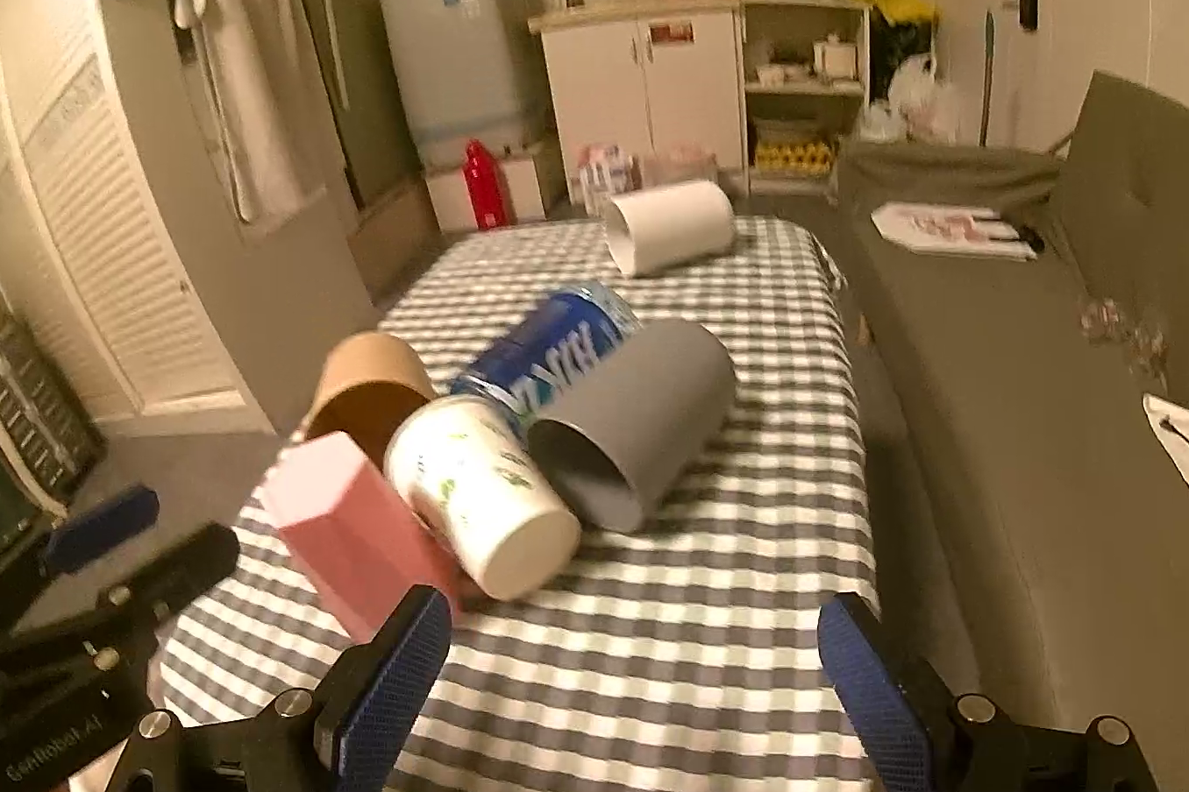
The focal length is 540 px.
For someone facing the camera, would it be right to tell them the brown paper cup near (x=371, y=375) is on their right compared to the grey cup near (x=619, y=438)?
yes
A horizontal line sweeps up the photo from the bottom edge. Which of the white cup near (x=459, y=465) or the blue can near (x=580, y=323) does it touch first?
the white cup
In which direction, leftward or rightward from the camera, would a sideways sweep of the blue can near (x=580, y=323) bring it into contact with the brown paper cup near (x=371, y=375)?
leftward
